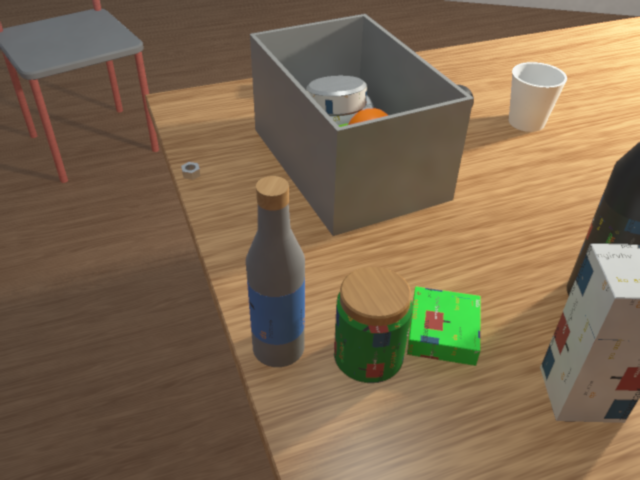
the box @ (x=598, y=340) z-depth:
23 inches
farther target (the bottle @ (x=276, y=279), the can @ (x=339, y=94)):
The can
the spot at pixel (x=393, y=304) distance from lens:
25 inches
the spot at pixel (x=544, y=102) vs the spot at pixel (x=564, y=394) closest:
The spot at pixel (x=564, y=394)
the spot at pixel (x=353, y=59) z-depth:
42 inches
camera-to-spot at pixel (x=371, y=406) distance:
26 inches
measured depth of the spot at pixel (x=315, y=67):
41 inches
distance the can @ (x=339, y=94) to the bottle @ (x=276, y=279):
14 inches
